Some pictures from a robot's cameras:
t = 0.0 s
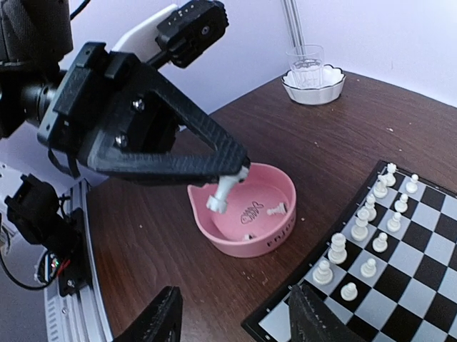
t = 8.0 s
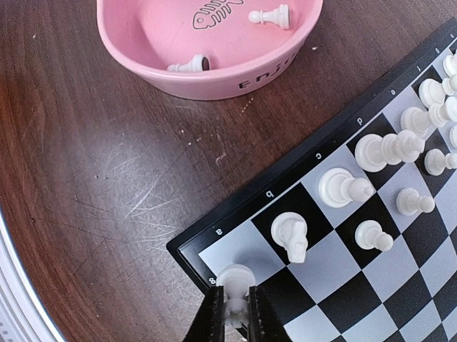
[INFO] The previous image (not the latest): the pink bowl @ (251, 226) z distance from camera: 0.294 m.
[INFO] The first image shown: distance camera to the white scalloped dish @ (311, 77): 0.480 m.
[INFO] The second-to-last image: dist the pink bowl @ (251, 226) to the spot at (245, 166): 0.181 m.
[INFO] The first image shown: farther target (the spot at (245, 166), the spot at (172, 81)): The spot at (172, 81).
